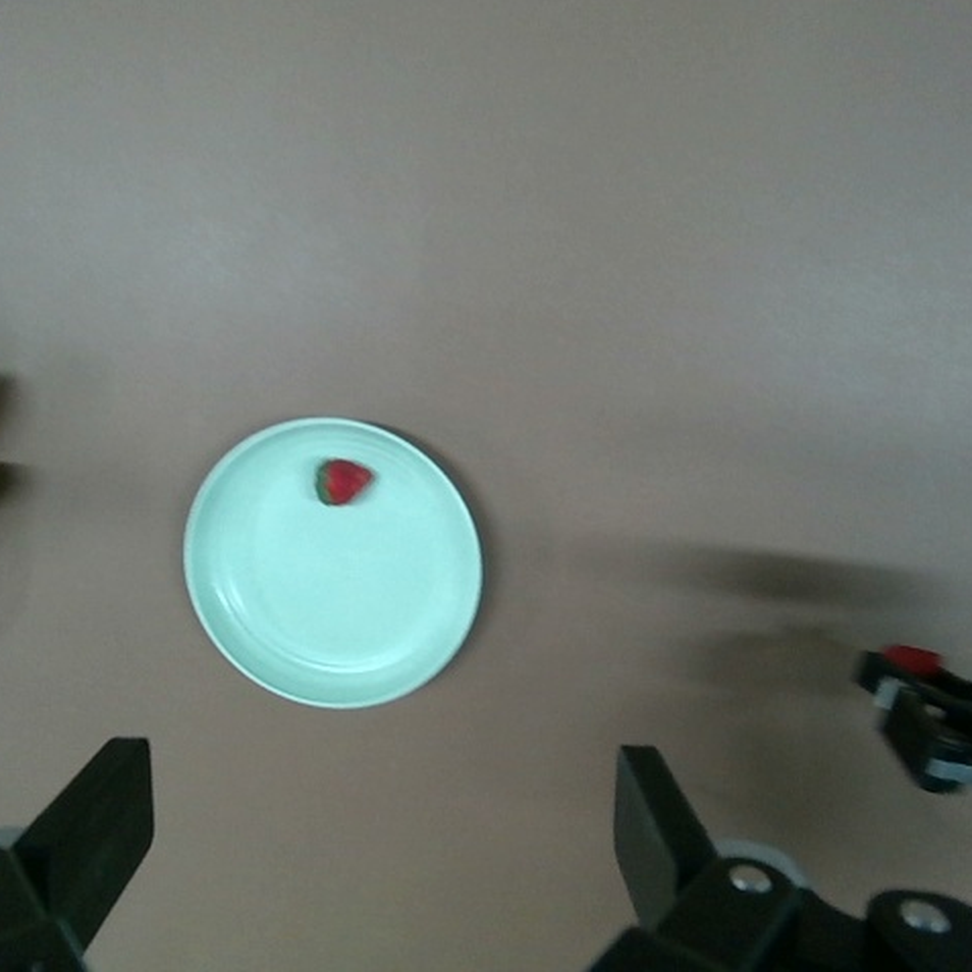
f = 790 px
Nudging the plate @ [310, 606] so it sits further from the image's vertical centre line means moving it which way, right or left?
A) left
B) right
A)

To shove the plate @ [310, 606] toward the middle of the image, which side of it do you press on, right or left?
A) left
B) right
A)

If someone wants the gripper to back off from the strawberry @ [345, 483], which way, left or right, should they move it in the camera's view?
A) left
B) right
B)

